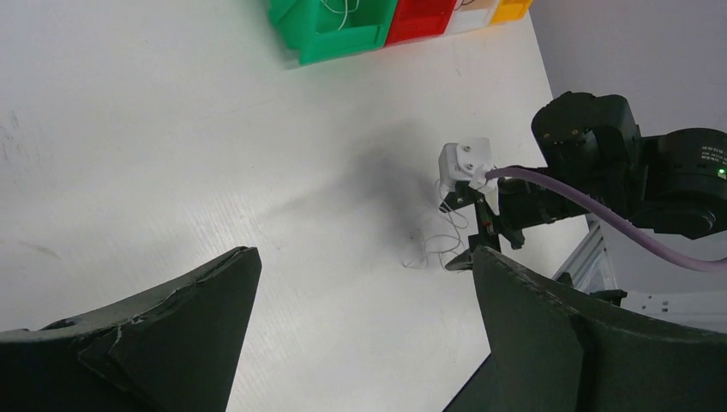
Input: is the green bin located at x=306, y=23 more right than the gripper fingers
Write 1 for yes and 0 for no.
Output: 0
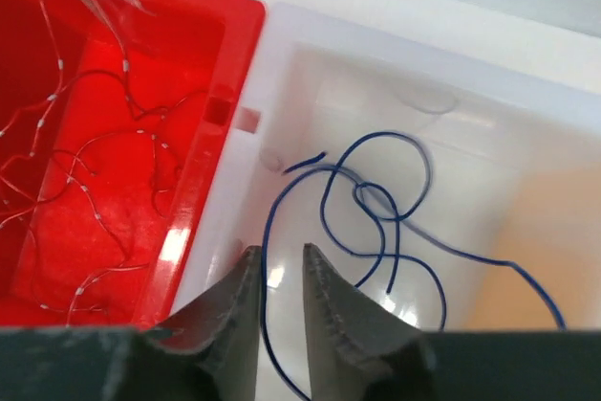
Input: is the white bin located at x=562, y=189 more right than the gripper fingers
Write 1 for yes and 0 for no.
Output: 1
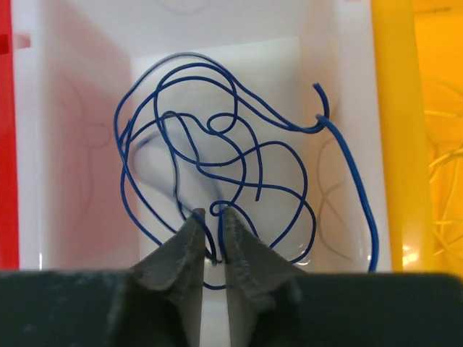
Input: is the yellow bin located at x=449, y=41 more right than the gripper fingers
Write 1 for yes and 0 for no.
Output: 1
